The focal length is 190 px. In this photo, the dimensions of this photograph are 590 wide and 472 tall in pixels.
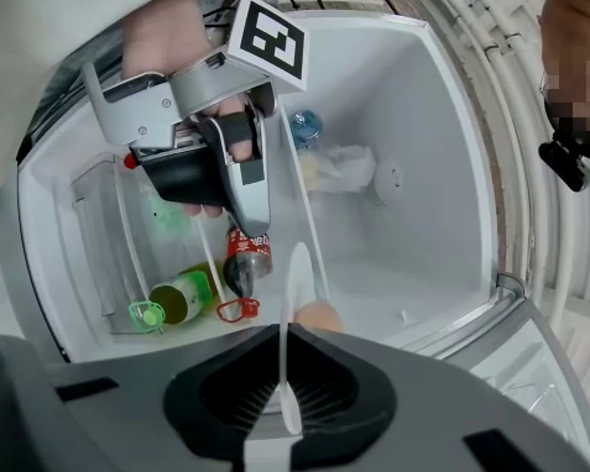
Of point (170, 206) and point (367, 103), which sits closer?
point (367, 103)

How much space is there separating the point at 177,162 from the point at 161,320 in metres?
0.29

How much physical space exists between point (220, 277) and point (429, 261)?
1.384ft

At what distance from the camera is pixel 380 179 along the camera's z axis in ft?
1.34

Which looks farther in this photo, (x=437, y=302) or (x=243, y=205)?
(x=437, y=302)

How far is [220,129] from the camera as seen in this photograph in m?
0.11

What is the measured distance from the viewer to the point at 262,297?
0.43 m

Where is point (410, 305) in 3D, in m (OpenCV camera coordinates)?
(0.183, 0.109, 0.262)

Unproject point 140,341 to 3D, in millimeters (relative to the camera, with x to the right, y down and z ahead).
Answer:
(-324, 224, 290)

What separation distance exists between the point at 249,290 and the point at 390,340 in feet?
0.83

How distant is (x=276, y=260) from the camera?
61.7 centimetres

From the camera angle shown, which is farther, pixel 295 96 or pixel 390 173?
pixel 390 173

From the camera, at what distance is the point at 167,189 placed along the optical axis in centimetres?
13.7

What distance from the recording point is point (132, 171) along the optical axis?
344 millimetres

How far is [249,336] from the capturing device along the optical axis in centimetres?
8.9

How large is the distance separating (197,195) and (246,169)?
53mm

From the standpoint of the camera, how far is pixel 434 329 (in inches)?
7.89

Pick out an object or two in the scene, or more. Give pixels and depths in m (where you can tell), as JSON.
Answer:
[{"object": "egg", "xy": [318, 315]}, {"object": "plate", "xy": [299, 276]}, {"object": "green-capped bottle", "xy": [176, 294], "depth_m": 0.312}]
